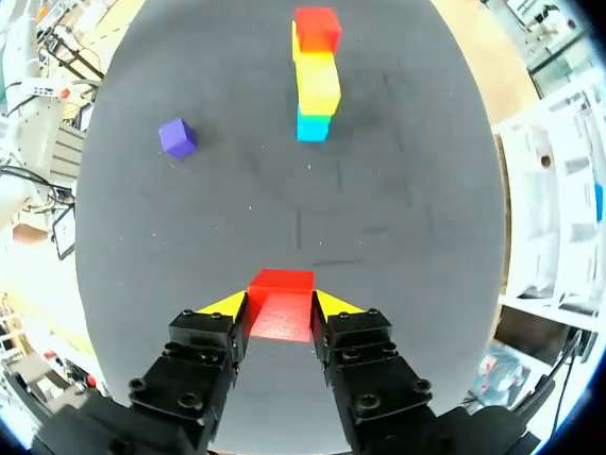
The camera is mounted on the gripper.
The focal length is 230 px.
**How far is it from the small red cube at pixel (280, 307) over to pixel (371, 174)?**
19 centimetres

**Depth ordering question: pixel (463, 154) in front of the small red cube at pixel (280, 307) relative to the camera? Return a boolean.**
False

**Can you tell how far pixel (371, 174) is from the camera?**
24 centimetres

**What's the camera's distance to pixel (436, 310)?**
25 centimetres

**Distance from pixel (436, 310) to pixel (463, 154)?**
22 centimetres

